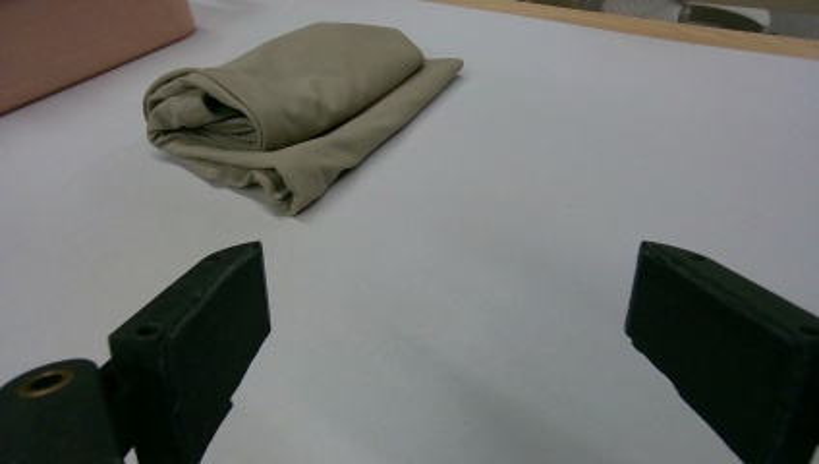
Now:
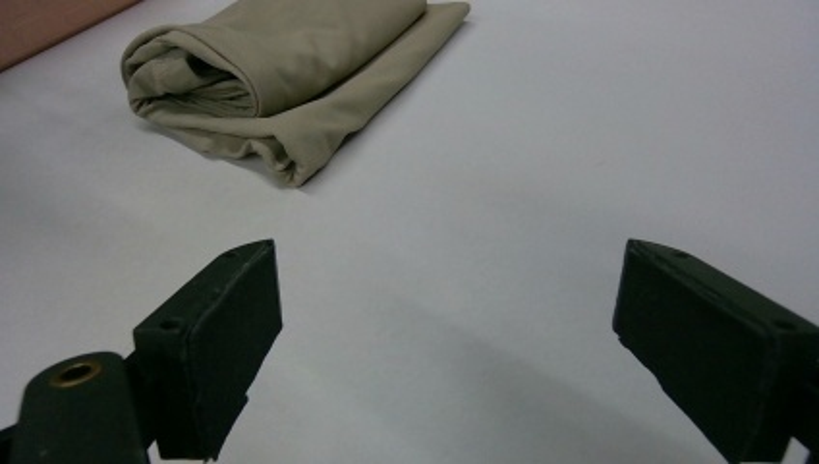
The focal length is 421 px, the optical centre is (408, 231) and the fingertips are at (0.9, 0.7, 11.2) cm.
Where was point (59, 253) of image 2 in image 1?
[66, 266]
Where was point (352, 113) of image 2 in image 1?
[348, 151]
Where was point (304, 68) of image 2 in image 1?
[307, 110]
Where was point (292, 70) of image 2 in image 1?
[296, 111]
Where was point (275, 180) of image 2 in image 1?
[273, 209]
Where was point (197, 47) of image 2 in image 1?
[213, 87]
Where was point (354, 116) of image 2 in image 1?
[350, 155]
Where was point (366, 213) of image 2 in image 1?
[354, 242]
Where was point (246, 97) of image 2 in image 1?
[252, 133]
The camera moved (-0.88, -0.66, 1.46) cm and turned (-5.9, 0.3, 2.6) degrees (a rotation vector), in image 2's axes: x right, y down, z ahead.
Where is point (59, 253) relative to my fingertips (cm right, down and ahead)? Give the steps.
In image 1: (66, 266)
Lens distortion: small
Corrected for the turn = (66, 266) rotated by (5.9, -0.3, -2.6) degrees = (65, 238)
Disparity in y = 238 - 253 = -15 px
Pixels from centre = 238 - 231 = 7 px
Depth = (focal length * move down - pixels from centre * move ahead) / disparity = (421 * (-0.66) - 7 * 1.46) / (-15) = (-277.86 - 10.22) / (-15) = -288.08 / (-15) = 19.2 cm
Right of the camera ~ -16.1 cm
Down from the camera ~ 1.0 cm
From the fingertips = (right, down, depth) - fingertips = (-16.1, 1.0, 19.2) - (0.9, 0.7, 11.2) = (-17.0, 0.3, 8.0) cm
Between the fingers? no
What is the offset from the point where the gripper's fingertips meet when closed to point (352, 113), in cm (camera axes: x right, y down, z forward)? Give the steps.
In image 1: (348, 151)
Lens distortion: small
Corrected for the turn = (348, 151) rotated by (5.9, -0.3, -2.6) degrees = (340, 108)
Disparity in x = 340 - 352 = -12 px
Pixels from centre = 340 - 408 = -68 px
Depth = (focal length * move right - pixels from centre * move ahead) / disparity = (421 * (-0.88) - (-68) * 1.46) / (-12) = (-370.48 - (-99.28)) / (-12) = -271.2 / (-12) = 22.6 cm
Right of the camera = (x - centre x) * depth / focal length = (352 - 408) * 22.6 / 421 = -3.0 cm
Down from the camera = (y - centre y) * depth / focal length = (113 - 231) * 22.6 / 421 = -6.3 cm
From the fingertips = (right, down, depth) - fingertips = (-3.0, -6.3, 22.6) - (0.9, 0.7, 11.2) = (-3.9, -7.0, 11.4) cm
Between the fingers? no
